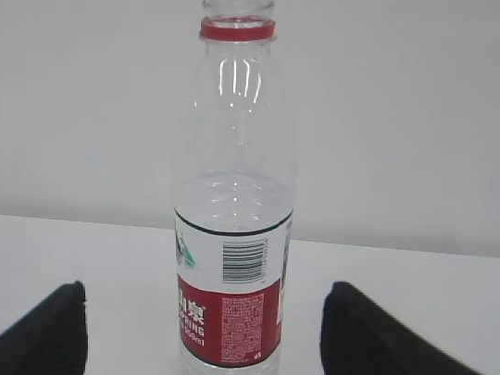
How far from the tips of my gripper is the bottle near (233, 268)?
I estimate 10.4 centimetres.
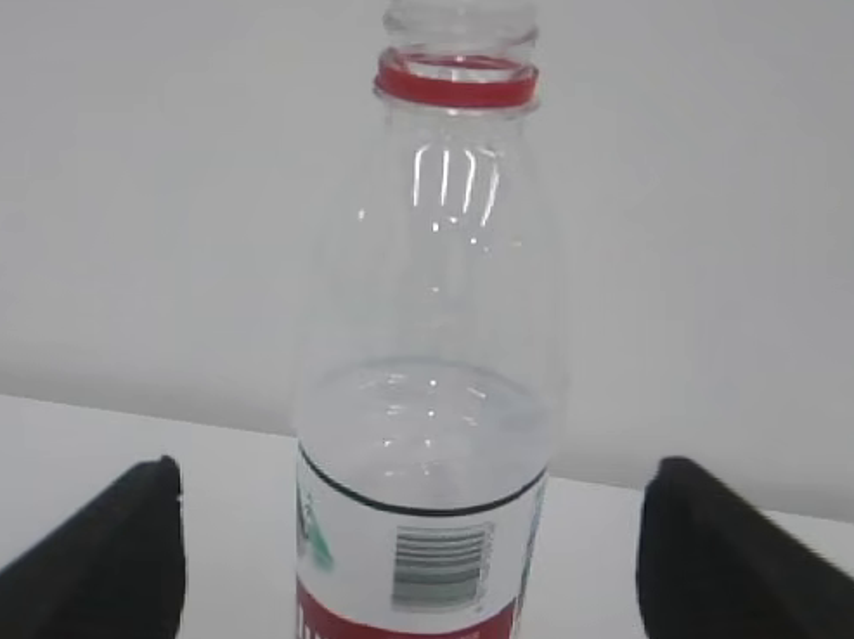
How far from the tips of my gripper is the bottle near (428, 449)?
I estimate 6.0 centimetres.
